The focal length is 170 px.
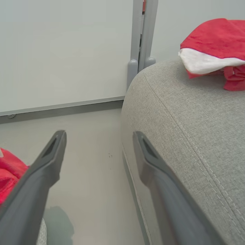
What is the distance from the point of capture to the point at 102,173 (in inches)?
22.06

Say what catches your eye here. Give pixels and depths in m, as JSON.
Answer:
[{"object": "garment", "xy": [236, 50], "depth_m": 0.248}, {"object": "seat", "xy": [233, 136], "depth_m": 0.227}]

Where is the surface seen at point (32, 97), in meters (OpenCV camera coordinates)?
(-0.378, -0.105, 0.654)

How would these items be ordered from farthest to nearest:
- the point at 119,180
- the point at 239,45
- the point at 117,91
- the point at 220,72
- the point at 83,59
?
the point at 117,91, the point at 83,59, the point at 119,180, the point at 220,72, the point at 239,45

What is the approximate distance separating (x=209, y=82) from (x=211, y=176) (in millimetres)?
162

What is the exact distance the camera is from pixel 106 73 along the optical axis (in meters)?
0.670

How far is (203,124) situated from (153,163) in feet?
0.628

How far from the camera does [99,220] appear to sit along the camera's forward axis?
45.7cm

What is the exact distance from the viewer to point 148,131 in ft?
1.018

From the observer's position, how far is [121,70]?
0.678 meters

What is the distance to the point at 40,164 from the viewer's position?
77 millimetres

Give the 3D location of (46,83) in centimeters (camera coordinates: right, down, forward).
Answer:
(-30.3, -15.6, 62.9)

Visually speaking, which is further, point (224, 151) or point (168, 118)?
point (168, 118)

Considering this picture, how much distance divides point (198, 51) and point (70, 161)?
1.643ft

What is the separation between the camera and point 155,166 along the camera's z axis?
0.274 ft

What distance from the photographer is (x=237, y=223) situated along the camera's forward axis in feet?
0.579

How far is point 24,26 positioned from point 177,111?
20.91 inches

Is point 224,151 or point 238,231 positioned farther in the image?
point 224,151
